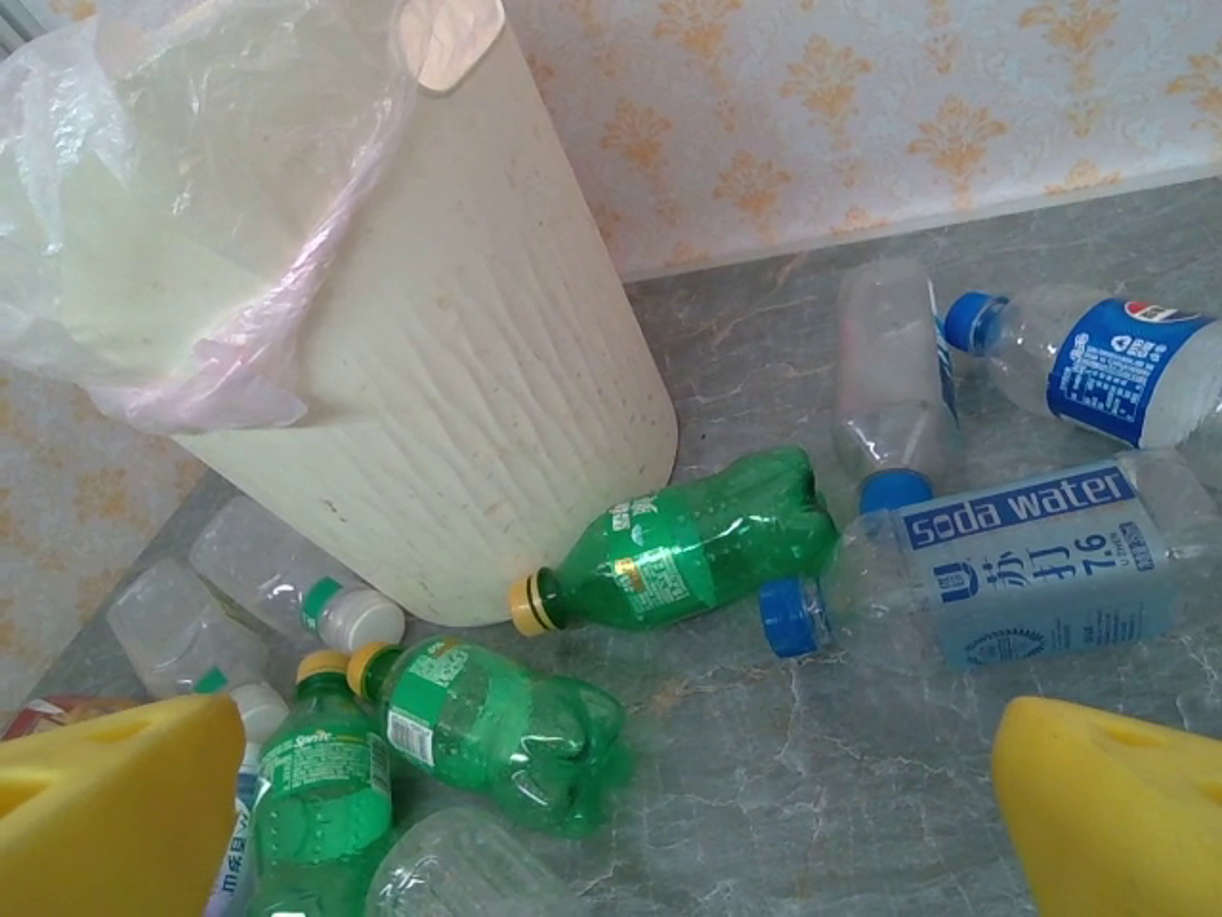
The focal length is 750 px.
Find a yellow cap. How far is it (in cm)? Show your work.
Position in the image: (526, 606)
Opposite edges: (519, 581), (537, 635)
Size in the image = √((537 - 519)² + (635 - 581)²) = 57 px
True size ≈ 2.8 cm
Depth = focal length × true size / size in the image = 750 × 2.8 / 57 = 36.8 cm
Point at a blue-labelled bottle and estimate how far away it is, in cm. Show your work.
Position in the image: (1117, 363)
Opposite edges: (1069, 420), (1098, 294)
Size in the image = √((1098 - 1069)² + (420 - 294)²) = 129 px
True size ≈ 5.6 cm
Depth = focal length × true size / size in the image = 750 × 5.6 / 129 = 32.6 cm
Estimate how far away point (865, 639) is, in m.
0.287
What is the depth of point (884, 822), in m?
0.273
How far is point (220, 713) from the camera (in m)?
0.088
